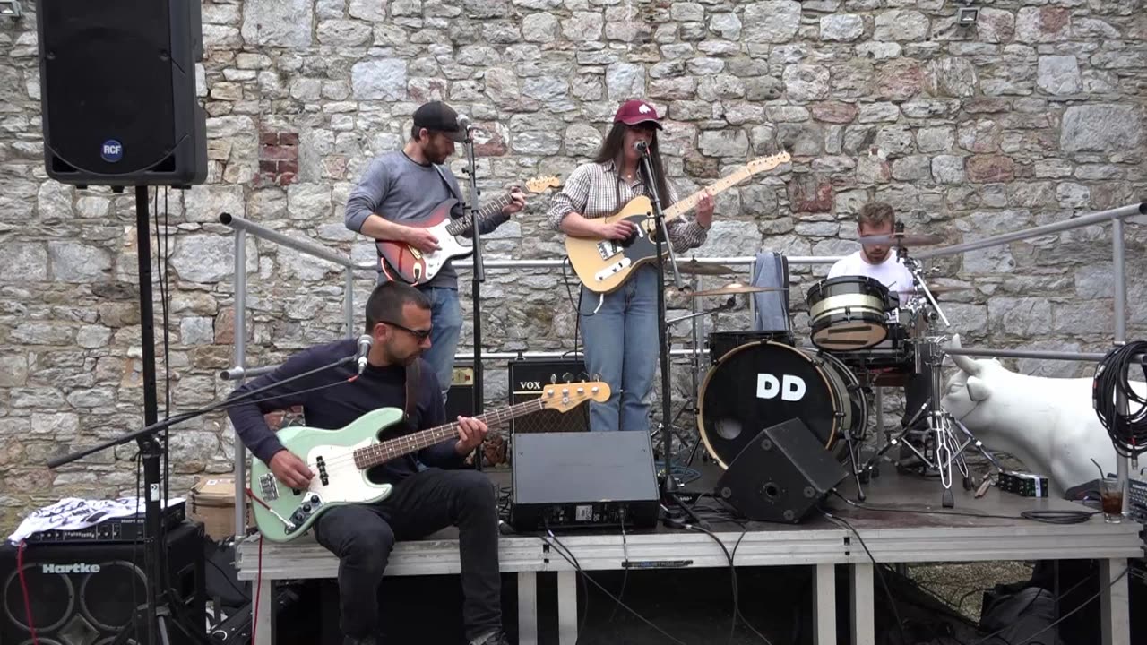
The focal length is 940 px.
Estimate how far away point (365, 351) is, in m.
2.74
